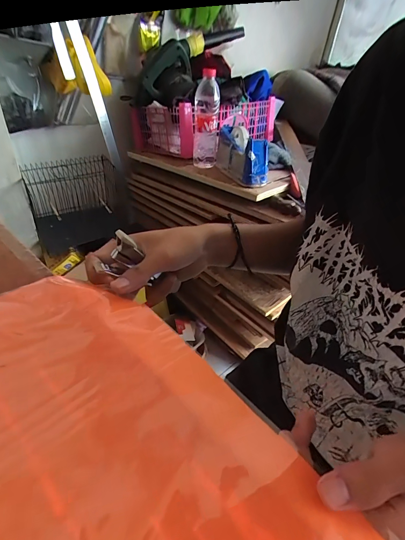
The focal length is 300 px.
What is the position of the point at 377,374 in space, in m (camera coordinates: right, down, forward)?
(0.151, 0.090, 0.257)

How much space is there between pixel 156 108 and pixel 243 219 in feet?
1.388

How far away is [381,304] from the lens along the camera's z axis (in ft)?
0.755

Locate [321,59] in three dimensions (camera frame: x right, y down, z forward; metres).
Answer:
(0.544, -0.962, 1.371)

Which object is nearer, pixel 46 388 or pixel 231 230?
pixel 46 388

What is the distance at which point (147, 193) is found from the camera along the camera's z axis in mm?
1001

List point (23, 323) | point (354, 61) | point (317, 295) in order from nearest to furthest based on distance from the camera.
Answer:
1. point (23, 323)
2. point (317, 295)
3. point (354, 61)

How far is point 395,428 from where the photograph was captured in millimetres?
270

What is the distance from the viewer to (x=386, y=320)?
0.230 metres

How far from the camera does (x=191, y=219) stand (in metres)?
0.897

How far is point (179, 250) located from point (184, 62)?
2.354 feet

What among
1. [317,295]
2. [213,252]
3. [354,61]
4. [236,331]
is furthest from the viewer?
[354,61]

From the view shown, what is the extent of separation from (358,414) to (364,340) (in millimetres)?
94

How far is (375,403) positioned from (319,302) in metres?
0.102

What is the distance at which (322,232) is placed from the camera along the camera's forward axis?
28.4 centimetres

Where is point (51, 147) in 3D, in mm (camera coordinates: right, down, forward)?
(-425, -344, 844)

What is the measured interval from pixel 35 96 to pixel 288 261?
75.4 centimetres

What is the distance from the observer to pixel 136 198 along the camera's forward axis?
1.057 meters

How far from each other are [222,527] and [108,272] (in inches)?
8.19

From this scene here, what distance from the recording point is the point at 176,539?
5.69 inches

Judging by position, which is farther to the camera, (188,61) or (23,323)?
(188,61)

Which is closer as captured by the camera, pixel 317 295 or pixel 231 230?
pixel 317 295

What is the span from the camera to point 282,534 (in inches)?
5.88
